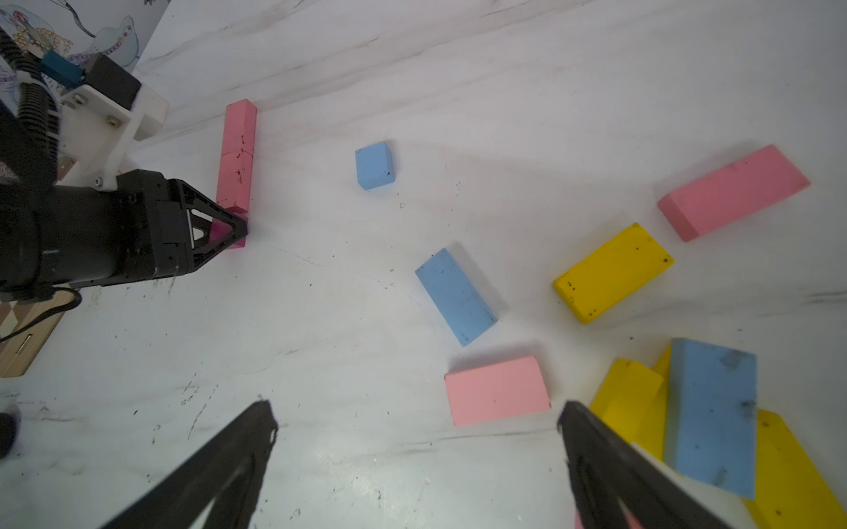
How far past the fingertips, in the pointing direction, is the pink block at 501,390? I need it in cm. Reply in plain English.

The forward offset of the pink block at 501,390 from the gripper's fingertips along the approach axis is 6.8 cm.

How far is the small blue cube at 375,171 laterally from where the fingertips are? I need it in cm. Reply in plain English.

The lateral shift required before the jaws line up with the small blue cube at 375,171 is 3.4 cm left.

Operator question: how far should I jog the arm left/right and up/down to center on the yellow oblong brick at 631,259? I need it in cm. Reply in plain English.

To point right at the yellow oblong brick at 631,259, I need to shift 13.1 cm right and 0.4 cm up.

Along the tool's pointing axis, how far past the tip is the small blue cube at 375,171? I need it in cm. Reply in plain English.

In the gripper's forward direction, the gap from the tips to the small blue cube at 375,171 measures 19.1 cm.

After going 4 cm forward, am I still short of the yellow oblong brick at 631,259?

yes

Horizontal alignment with the pink block at 501,390 requires moving which way, left or right? Reply in plain English.

The lateral correction needed for the pink block at 501,390 is to the right.

